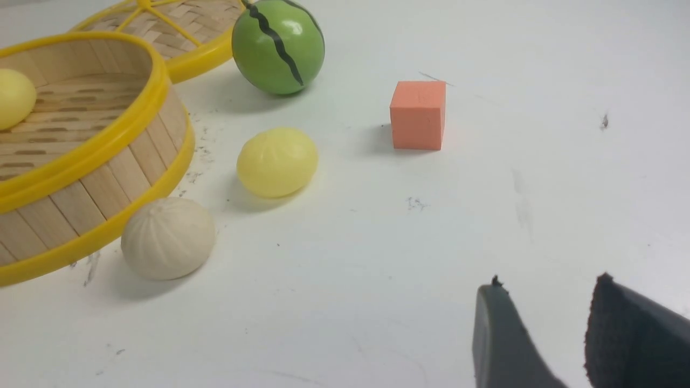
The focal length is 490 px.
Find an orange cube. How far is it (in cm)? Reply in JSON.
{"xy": [419, 113], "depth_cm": 31.8}
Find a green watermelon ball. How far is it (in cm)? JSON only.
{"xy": [277, 45], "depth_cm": 36.7}
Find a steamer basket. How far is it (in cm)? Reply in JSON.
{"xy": [81, 200], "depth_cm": 29.6}
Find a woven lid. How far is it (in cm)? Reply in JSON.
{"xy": [161, 27], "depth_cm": 48.7}
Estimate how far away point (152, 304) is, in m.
0.28
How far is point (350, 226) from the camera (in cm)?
29.8
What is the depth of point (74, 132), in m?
0.37
